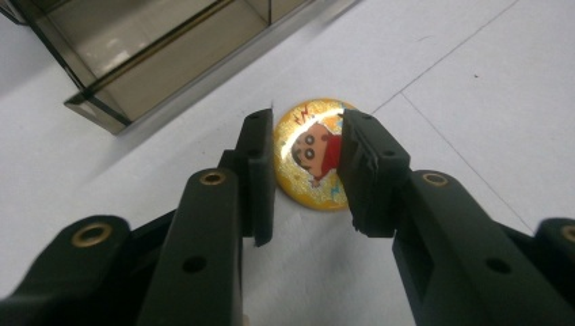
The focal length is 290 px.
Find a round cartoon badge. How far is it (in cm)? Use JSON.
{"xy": [308, 128], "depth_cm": 10.3}
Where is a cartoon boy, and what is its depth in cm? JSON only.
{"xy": [316, 148], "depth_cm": 10.2}
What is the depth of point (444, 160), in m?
0.117
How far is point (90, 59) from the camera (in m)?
0.123
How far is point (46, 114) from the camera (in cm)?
11.7
